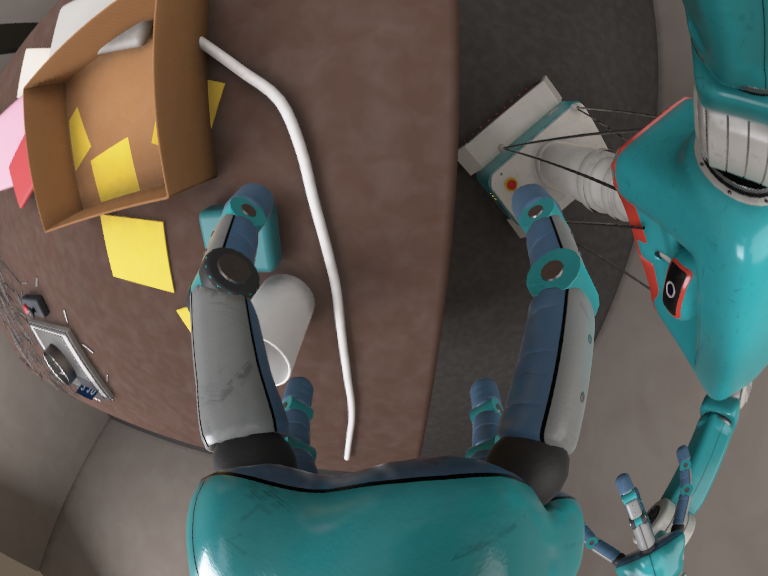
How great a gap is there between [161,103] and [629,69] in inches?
64.01

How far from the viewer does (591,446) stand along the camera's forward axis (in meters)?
1.35

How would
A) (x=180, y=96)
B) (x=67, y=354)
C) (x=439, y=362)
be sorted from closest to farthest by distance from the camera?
(x=180, y=96) < (x=67, y=354) < (x=439, y=362)

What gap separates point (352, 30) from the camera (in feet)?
0.88

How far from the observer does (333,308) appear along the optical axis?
48.7 cm

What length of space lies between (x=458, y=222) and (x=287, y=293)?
909 mm

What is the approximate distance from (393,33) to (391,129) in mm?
134

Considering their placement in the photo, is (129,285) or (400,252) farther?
(129,285)

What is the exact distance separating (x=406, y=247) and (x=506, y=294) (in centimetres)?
106.7

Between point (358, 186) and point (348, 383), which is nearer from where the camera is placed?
point (358, 186)

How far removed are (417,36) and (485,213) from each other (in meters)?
0.94

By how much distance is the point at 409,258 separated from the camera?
43.6 cm

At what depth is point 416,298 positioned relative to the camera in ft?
1.55

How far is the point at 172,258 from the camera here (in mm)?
441

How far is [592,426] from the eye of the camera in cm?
138.8

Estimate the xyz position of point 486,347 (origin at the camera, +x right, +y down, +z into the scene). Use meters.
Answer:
(0.559, 0.324, 1.510)

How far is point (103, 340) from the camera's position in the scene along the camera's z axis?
0.58m

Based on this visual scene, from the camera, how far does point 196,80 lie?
26.4 cm

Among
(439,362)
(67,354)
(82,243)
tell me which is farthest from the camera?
(439,362)

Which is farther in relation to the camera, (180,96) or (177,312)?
(177,312)

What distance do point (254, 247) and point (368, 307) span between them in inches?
16.15

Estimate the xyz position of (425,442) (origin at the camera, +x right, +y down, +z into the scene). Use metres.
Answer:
(0.323, 1.201, 2.048)

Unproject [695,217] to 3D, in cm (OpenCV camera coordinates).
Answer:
(31.0, -7.0, 16.6)
